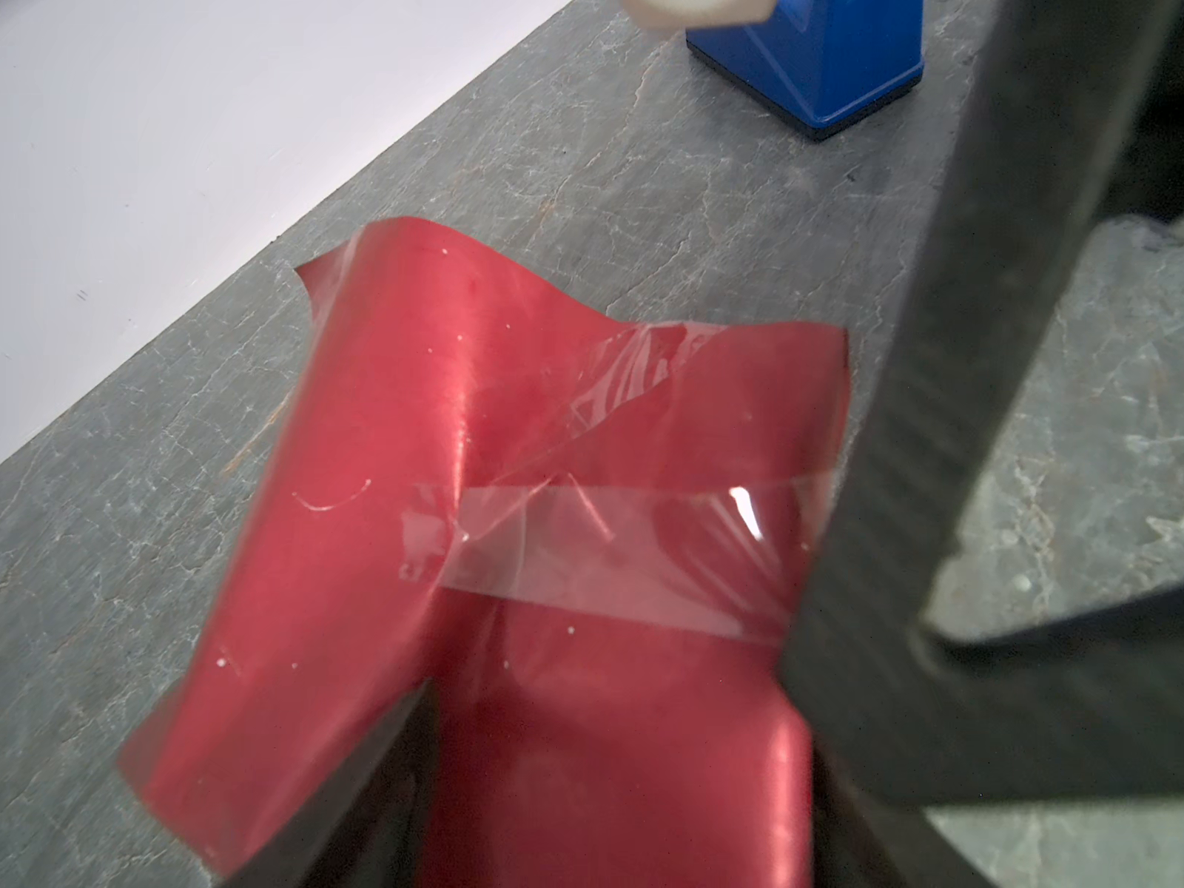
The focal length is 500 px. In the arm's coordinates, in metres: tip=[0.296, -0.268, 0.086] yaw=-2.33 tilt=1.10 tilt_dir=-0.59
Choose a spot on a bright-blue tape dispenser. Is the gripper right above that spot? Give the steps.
Bright-blue tape dispenser: pixel (811, 66)
Spot straight below the gripper: (592, 726)
Gap right in the picture ≈ 0.103 m
Gap up in the picture ≈ 0.260 m
Picture right, in the arm's axes = (cos(yaw), sin(yaw)) = (cos(-2.33), sin(-2.33)) = (-0.688, -0.725)
Picture up, in the arm's axes = (-sin(yaw), cos(yaw)) = (0.725, -0.688)
Move = gap right * picture right + gap up * picture up = 0.103 * (-0.688, -0.725) + 0.260 * (0.725, -0.688) = (0.118, -0.254) m
Target = tip + move = (0.296, -0.268) + (0.118, -0.254) = (0.414, -0.522) m
Length of the move = sqrt(0.118^2 + (-0.254)^2) = 0.280 m
Lined up (within 0.02 m)? 0.280 >= 0.02, so no
